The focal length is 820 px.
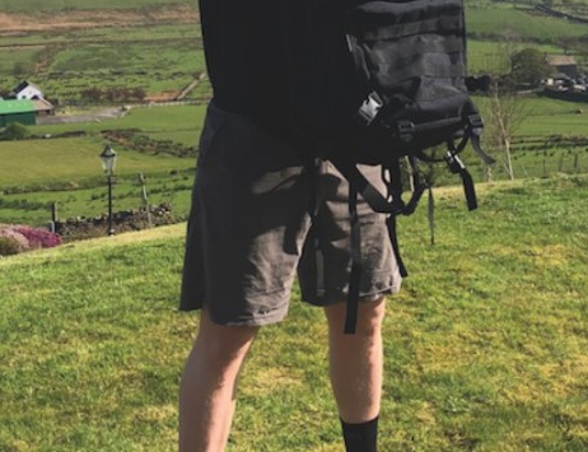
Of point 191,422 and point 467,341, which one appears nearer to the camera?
point 191,422

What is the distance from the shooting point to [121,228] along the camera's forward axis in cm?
2894

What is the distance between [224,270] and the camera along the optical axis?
9.60ft

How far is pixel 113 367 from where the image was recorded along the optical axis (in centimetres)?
510

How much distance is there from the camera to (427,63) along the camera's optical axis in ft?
8.22

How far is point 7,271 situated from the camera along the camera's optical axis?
8831mm

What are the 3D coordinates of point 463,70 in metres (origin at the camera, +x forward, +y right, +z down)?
(2.68, 0.57, -0.52)

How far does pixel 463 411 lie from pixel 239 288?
73.7 inches

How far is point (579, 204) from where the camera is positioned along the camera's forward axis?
8.46m

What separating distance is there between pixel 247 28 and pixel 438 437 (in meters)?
2.33

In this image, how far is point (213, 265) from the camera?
2.95m

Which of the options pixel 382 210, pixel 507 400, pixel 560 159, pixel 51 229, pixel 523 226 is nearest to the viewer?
pixel 382 210

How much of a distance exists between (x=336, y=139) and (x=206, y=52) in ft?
2.41

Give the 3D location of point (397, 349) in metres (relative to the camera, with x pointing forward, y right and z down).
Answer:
(5.08, 0.63, 0.73)

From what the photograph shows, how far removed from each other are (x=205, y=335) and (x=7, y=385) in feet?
7.71

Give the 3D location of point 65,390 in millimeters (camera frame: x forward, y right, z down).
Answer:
(4837, -1269, 898)

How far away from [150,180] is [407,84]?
52.1m

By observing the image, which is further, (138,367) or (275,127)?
(138,367)

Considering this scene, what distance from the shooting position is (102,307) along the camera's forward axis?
6327 mm

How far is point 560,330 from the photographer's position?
523 centimetres

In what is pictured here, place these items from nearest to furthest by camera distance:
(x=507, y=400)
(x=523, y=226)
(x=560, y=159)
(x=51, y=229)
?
(x=507, y=400) → (x=523, y=226) → (x=51, y=229) → (x=560, y=159)

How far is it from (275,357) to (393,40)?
9.80 feet

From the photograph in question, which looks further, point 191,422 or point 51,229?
point 51,229
